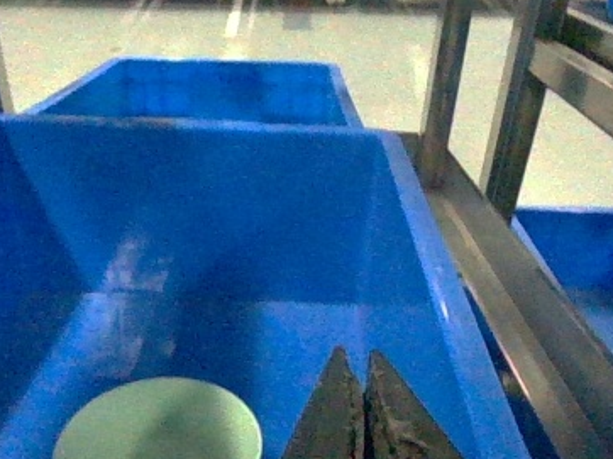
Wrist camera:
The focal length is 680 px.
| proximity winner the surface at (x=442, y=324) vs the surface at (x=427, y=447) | The surface at (x=427, y=447). |
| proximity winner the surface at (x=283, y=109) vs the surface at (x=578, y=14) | The surface at (x=578, y=14). |
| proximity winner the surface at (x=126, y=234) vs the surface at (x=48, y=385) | The surface at (x=48, y=385). |
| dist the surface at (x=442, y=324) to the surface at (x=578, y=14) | 69.1 cm. |
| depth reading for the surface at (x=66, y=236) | 61.9 cm. |
